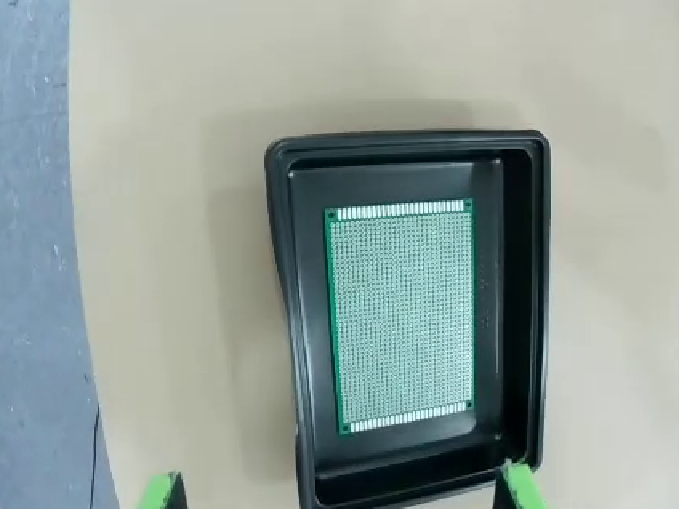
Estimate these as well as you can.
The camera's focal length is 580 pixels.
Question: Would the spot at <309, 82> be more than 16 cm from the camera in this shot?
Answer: Yes

